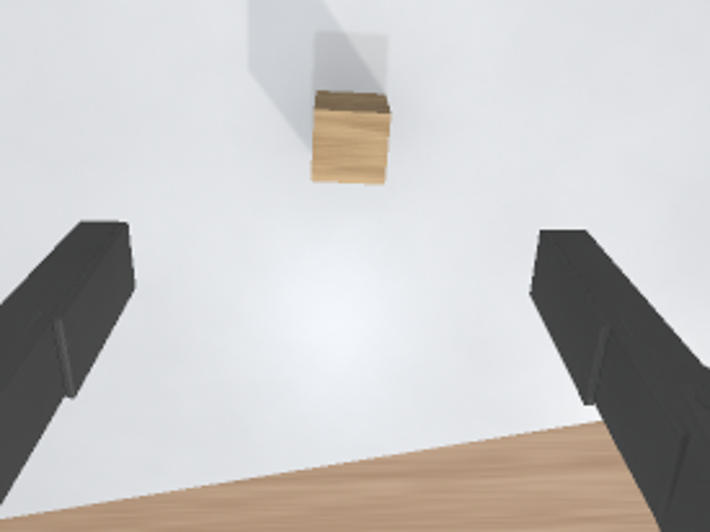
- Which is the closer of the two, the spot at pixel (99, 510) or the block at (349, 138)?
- The block at (349, 138).
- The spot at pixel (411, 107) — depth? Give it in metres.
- 0.230 metres.
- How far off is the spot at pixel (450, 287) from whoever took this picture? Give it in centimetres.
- 27.1 centimetres.
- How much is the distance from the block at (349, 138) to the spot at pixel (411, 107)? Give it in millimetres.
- 35 millimetres.
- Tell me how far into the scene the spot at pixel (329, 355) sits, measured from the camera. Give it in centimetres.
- 28.7 centimetres.
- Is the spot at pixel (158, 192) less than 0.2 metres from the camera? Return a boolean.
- False
